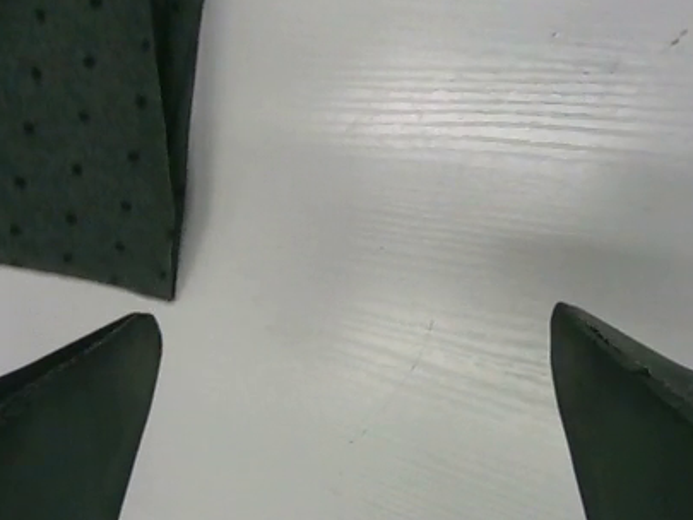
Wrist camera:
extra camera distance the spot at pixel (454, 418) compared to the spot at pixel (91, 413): 13.1 centimetres
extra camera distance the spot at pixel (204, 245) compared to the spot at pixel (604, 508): 18.5 centimetres
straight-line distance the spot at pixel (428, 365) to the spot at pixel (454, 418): 2.1 centimetres
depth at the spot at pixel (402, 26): 23.2 centimetres
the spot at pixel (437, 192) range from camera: 23.6 centimetres
